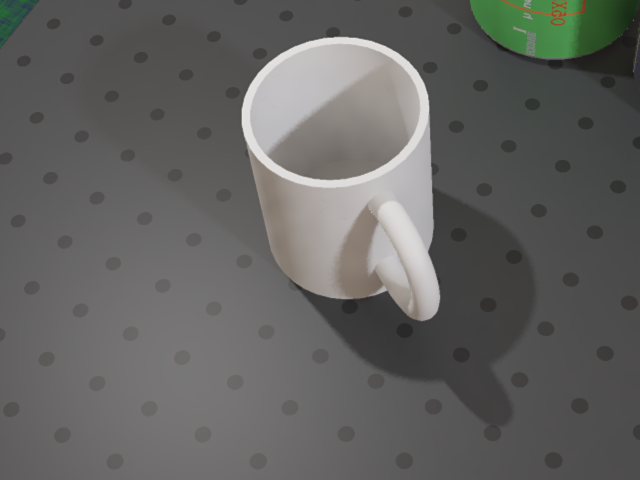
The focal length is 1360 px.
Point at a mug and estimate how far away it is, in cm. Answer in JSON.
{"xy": [341, 136], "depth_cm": 55.0}
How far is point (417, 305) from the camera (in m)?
0.479
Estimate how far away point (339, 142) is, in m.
0.553
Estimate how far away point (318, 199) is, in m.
0.475
